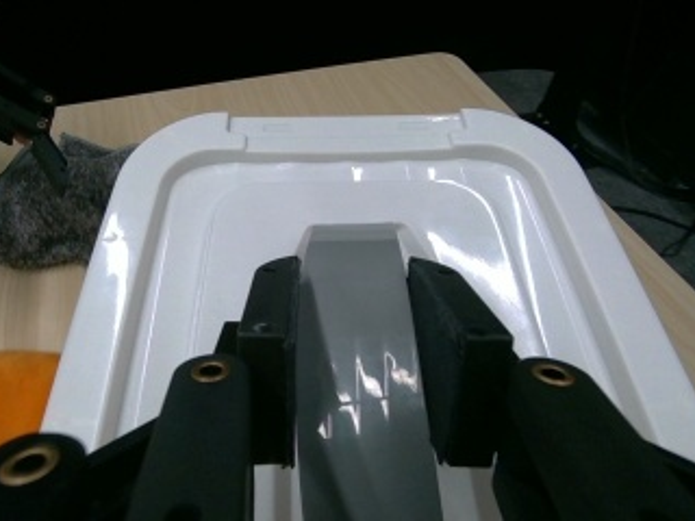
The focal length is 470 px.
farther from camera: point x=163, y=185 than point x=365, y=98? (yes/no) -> No
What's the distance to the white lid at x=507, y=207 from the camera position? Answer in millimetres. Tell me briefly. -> Depth: 187 mm.
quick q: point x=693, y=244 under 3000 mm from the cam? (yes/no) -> Yes
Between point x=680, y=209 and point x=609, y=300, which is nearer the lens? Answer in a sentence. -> The nearer one is point x=609, y=300.
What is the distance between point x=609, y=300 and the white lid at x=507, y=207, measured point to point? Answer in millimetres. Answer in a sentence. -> I get 53 mm.
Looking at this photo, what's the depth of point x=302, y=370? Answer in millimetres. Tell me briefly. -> Approximately 86 mm.
